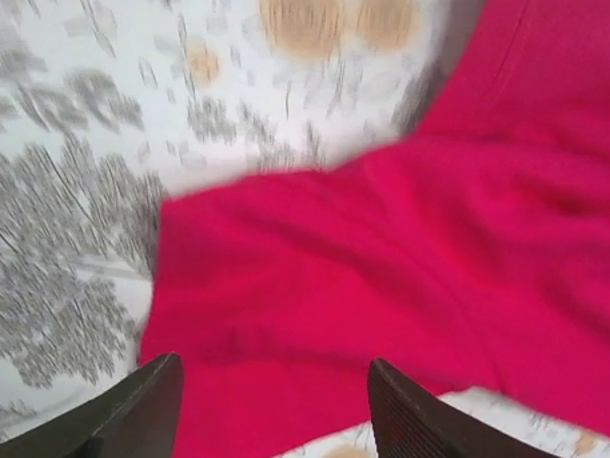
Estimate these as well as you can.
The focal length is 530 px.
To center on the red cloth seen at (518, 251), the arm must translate right.
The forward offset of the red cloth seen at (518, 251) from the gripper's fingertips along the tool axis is 113 mm.
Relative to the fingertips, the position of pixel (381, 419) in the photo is lower.
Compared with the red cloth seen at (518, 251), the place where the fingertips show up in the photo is lower.
